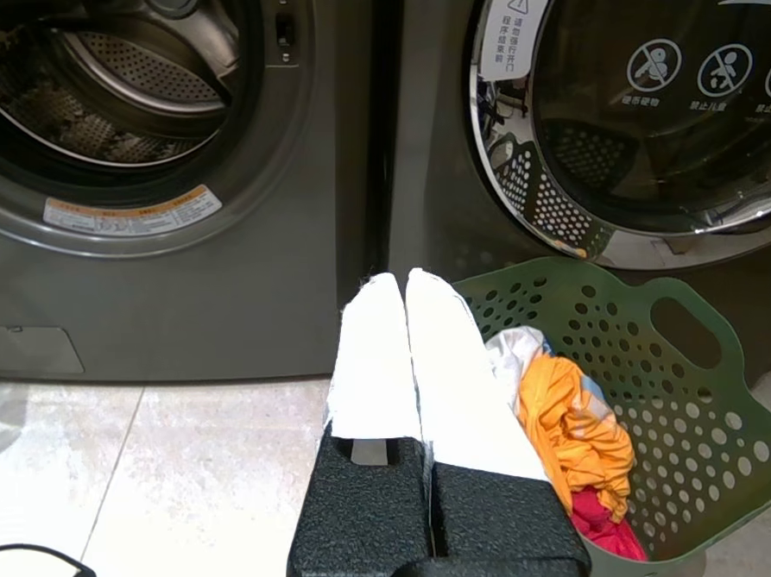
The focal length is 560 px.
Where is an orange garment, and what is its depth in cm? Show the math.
Position in the image: (579, 438)
Edge pixels: (536, 355), (621, 519)
Apparent size = √((621 − 536)² + (519 − 355)²) = 185 px
True size ≈ 26.0 cm
Depth = focal length × true size ÷ apparent size = 560 × 26.0 ÷ 185 = 78.7 cm
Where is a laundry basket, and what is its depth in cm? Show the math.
Position in the image: (717, 455)
Edge pixels: (578, 261), (707, 547)
Apparent size = √((707 − 578)² + (547 − 261)²) = 314 px
True size ≈ 37.2 cm
Depth = focal length × true size ÷ apparent size = 560 × 37.2 ÷ 314 = 66.3 cm
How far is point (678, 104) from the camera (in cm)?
60.7
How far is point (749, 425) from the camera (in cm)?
60.3
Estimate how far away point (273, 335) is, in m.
0.87
